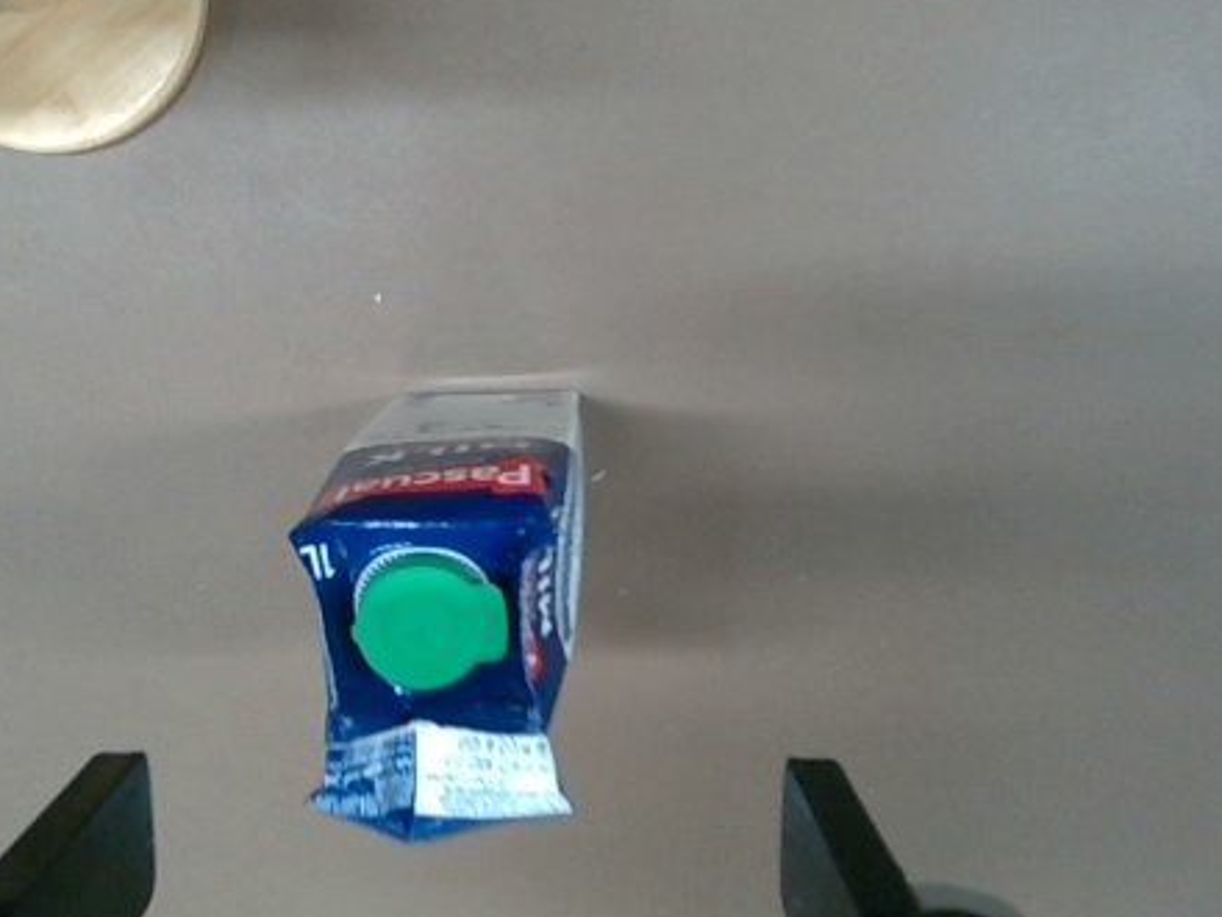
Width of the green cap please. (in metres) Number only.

0.035

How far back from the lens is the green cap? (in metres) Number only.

0.249

